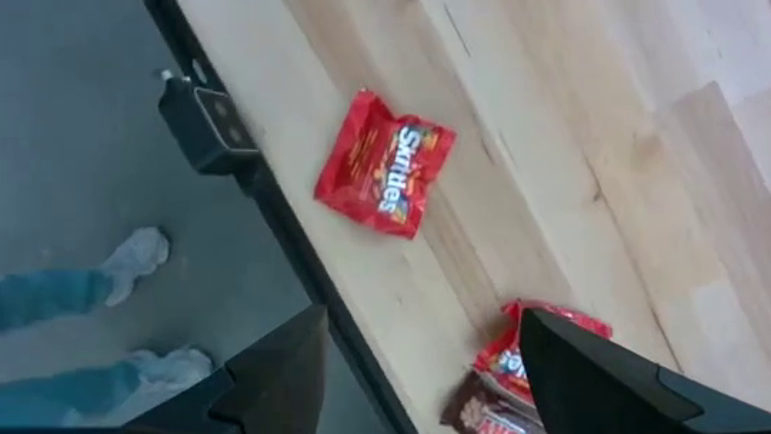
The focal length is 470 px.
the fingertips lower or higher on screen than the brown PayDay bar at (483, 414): higher
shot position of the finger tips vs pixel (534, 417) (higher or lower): higher
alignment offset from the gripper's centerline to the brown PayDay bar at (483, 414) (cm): 4.8 right, then 15.0 down
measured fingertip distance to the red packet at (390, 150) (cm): 19.9
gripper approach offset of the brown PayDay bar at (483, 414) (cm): 15.2
